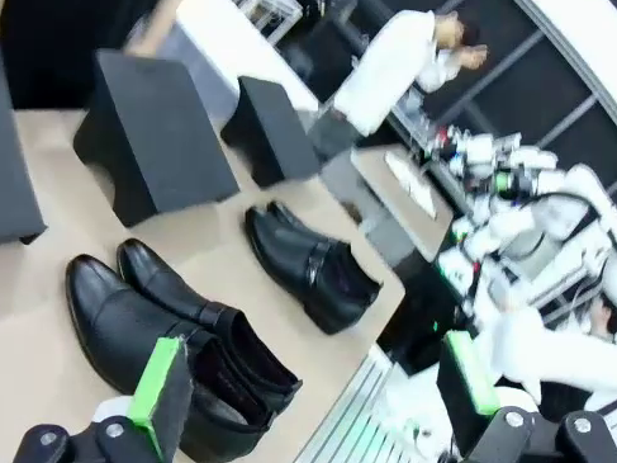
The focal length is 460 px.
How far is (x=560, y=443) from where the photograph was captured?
0.09 meters

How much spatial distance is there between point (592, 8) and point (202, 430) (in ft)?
13.61

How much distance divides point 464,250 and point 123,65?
179.1 cm

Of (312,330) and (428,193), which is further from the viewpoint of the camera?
(428,193)

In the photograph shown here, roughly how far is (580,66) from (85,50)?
3.94 m

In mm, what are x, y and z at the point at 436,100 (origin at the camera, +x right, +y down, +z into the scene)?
(1199, -1221, 4079)

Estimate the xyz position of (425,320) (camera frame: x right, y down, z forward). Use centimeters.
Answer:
(55.8, 42.8, 213.5)

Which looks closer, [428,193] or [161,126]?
[161,126]

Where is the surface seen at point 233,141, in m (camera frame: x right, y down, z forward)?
(-0.160, -0.191, 0.960)

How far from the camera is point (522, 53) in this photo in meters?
3.60

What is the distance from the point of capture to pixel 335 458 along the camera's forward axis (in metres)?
0.80

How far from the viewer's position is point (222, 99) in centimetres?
116.6

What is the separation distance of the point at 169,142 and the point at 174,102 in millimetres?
87

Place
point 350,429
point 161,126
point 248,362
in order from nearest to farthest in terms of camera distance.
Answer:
point 248,362 < point 161,126 < point 350,429

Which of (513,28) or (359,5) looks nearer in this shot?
(513,28)

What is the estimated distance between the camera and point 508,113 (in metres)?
3.79

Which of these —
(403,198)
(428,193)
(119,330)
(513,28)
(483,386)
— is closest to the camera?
(483,386)

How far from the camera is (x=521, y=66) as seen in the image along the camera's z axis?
3634 millimetres

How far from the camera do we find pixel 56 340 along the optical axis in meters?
0.41

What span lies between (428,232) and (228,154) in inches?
55.29

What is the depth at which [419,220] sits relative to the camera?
214.4 cm

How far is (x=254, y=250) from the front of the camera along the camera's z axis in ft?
2.58

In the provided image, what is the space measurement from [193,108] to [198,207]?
0.16m
